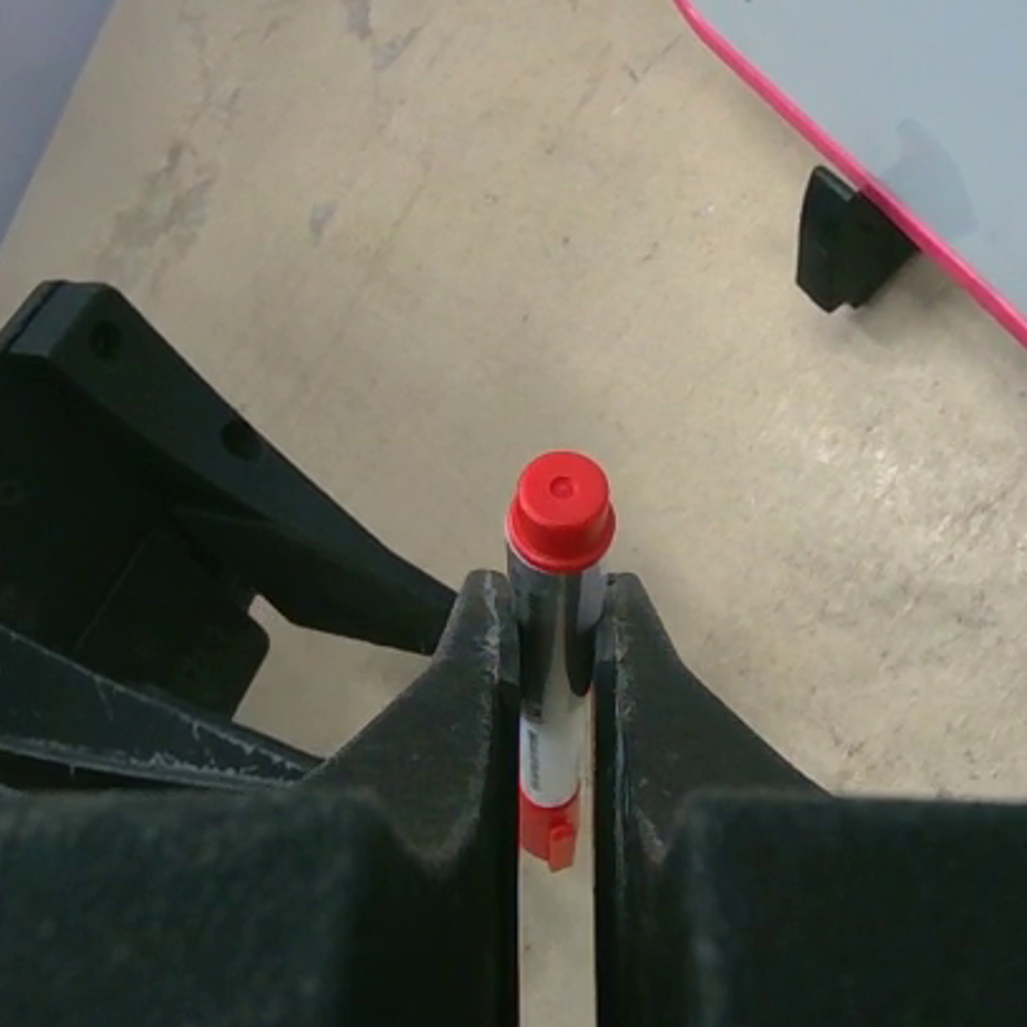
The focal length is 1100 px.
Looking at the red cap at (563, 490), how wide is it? Around 1.0 cm
